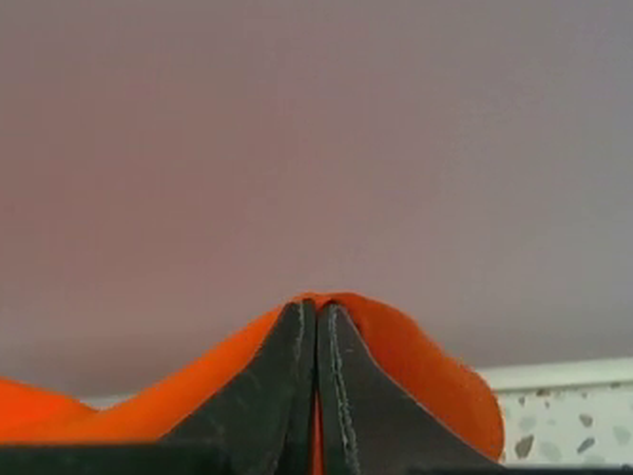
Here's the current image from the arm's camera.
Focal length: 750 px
Q1. Of pixel (x=470, y=105) and pixel (x=537, y=284), which has the smaller depth?
A1. pixel (x=470, y=105)

Q2. Of pixel (x=495, y=21) and pixel (x=419, y=310), which has the smaller depth?
A2. pixel (x=495, y=21)

Q3. Of pixel (x=293, y=255) and pixel (x=542, y=75), which has the smaller depth?
A3. pixel (x=542, y=75)

Q4. Checking: how far is pixel (x=181, y=194) from my camera right now? Give it in millimetres. Digits only.
A4. 487

Q5. Distance between pixel (x=537, y=284) and pixel (x=542, y=75) please
Give it in millimetres. Digits only.
A5. 201

Q6. Estimate, in the real 3D scene, the distance from pixel (x=495, y=21) to pixel (x=293, y=255). Give it in millimetres. Digits only.
A6. 232

